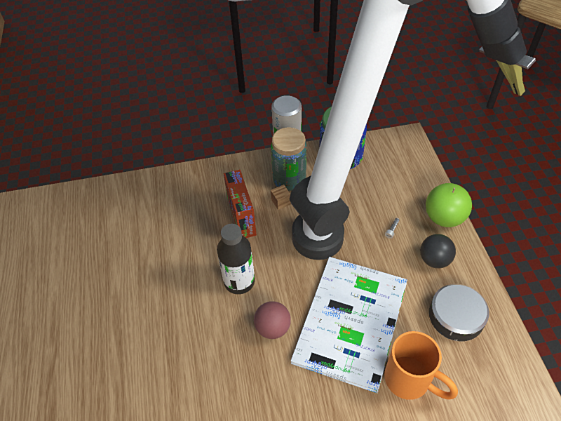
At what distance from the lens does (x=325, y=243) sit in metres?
0.921

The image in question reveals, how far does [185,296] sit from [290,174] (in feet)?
0.926

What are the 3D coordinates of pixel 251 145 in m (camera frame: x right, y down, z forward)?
(-0.114, -0.255, 2.180)

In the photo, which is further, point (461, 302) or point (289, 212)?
point (289, 212)

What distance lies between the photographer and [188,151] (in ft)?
7.124

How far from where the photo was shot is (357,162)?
105.6 cm

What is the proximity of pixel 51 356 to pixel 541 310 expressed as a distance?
4.751 feet

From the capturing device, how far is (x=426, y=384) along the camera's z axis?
755 millimetres

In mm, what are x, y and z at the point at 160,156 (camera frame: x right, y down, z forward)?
(-468, -211, 2160)

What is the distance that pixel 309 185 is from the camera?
2.811 ft

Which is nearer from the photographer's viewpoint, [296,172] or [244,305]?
[244,305]

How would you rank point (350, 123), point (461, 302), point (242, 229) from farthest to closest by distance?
1. point (242, 229)
2. point (461, 302)
3. point (350, 123)

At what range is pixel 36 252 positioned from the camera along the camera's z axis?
3.177ft

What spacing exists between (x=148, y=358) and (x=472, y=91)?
194.2 centimetres

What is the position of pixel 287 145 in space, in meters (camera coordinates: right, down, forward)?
(0.011, -0.112, 0.956)

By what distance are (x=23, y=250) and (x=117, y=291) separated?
0.200 metres

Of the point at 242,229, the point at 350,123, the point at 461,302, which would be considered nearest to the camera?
the point at 350,123

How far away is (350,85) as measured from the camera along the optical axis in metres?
0.710

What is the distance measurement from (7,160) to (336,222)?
1.743 m

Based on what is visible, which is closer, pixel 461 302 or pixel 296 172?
pixel 461 302

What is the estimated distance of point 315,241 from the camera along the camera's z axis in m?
0.924

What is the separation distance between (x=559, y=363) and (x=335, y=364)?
3.613 ft

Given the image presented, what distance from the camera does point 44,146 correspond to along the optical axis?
2207 millimetres
